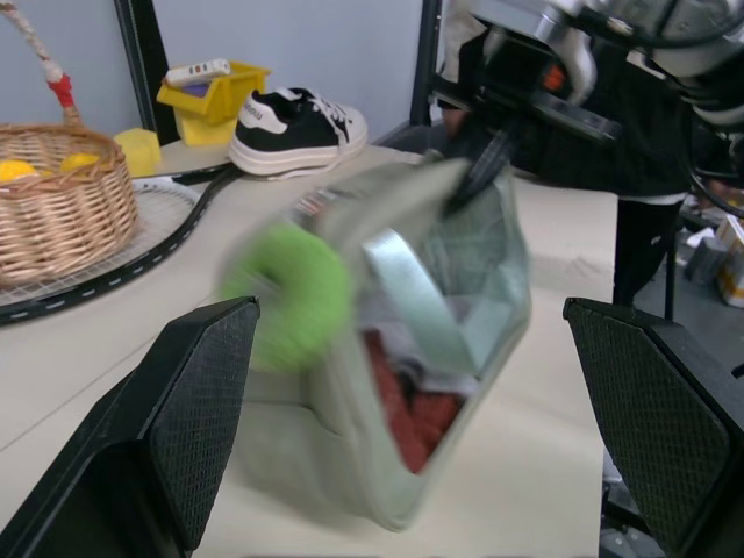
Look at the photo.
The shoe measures 0.136 m across.
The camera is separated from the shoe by 0.672 m.
